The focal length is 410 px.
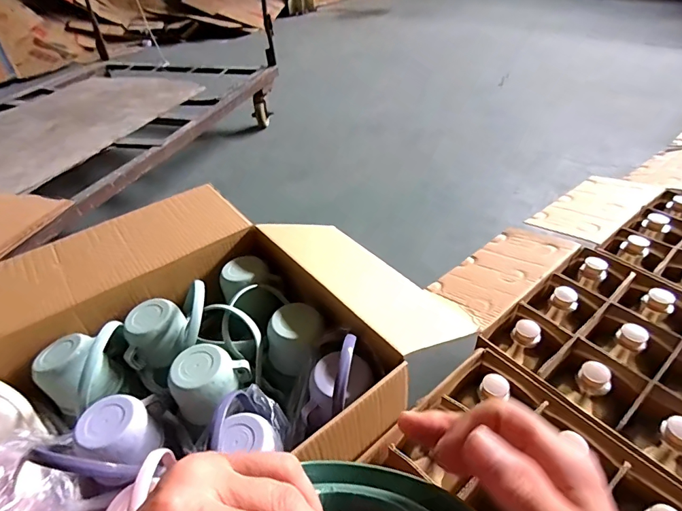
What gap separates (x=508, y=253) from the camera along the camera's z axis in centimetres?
91.6

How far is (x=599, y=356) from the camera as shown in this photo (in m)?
0.693

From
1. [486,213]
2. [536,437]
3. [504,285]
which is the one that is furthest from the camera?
[486,213]

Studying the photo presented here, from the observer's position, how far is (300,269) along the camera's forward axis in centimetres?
73.3

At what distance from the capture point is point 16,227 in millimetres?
1085

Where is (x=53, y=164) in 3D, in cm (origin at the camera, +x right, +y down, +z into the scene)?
(-99.5, -31.6, 142.2)

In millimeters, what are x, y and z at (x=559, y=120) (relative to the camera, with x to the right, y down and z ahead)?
(1117, -691, 2103)

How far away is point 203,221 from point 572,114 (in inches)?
80.32

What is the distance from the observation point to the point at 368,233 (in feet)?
5.064

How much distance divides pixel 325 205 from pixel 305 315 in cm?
105.4

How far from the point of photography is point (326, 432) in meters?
0.493

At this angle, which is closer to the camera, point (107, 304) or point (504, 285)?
point (107, 304)

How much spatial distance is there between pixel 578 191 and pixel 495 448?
1.051m

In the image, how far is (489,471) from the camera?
182 millimetres

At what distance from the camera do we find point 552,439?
0.639 ft

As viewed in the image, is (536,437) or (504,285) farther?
(504,285)

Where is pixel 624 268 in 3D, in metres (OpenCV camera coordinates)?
(0.561, 0.025, 0.813)

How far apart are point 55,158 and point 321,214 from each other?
3.198 feet

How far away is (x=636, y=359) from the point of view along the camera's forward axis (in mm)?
678

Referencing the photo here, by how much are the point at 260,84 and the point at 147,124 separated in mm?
637

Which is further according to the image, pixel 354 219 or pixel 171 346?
pixel 354 219

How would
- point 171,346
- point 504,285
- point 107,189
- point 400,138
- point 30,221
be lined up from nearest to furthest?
point 171,346
point 504,285
point 30,221
point 107,189
point 400,138

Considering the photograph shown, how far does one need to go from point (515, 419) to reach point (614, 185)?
107.7cm
